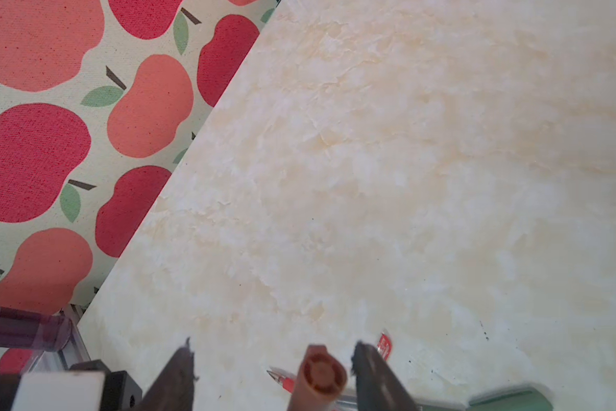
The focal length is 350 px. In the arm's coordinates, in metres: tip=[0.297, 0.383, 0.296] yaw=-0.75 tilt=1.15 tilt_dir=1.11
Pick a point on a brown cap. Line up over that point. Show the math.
Brown cap: at (321, 380)
Going straight down, the gripper lands at: (450, 399)
Offset right in the picture ~ 0.013 m, ignoring height (the point only appears left of the landing spot because of the viewpoint)
Offset up in the picture ~ -0.003 m
Picture right, in the arm's axes = (cos(yaw), sin(yaw)) = (cos(-0.75), sin(-0.75)) = (0.732, -0.682)
Picture up, in the arm's axes = (-sin(yaw), cos(yaw)) = (0.682, 0.732)
Move = offset right * picture right + offset up * picture up = 0.013 * (0.732, -0.682) + (-0.003) * (0.682, 0.732) = (0.007, -0.011) m
Target = tip + move = (0.297, 0.383) + (0.007, -0.011) = (0.304, 0.372) m
Length of the move = sqrt(0.007**2 + (-0.011)**2) = 0.013 m
Lined up to begin with (within 0.02 m)? 0.013 < 0.02, so yes
